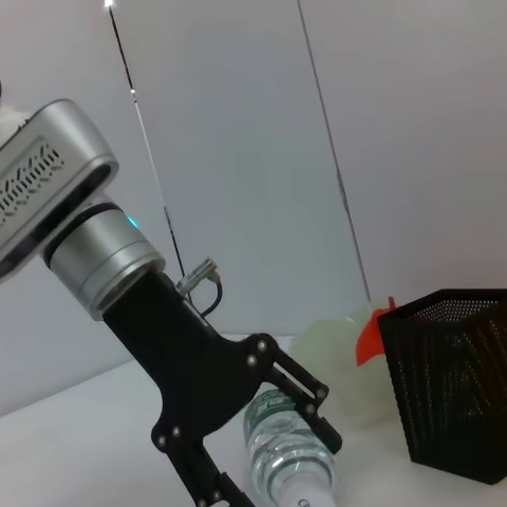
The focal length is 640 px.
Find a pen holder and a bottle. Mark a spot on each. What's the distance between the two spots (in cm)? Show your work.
Pen holder: pixel (462, 353), depth ≈ 40.1 cm
Bottle: pixel (293, 464), depth ≈ 40.3 cm
Difference in the image plane ≈ 12.6 cm
Depth difference = 40.3 - 40.1 = 0.2 cm
Total distance = √(difference in the image plane² + depth difference²) = √(12.6² + 0.2²) = 12.6 cm
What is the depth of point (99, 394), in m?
0.875
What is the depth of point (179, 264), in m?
1.095
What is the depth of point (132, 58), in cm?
104.1
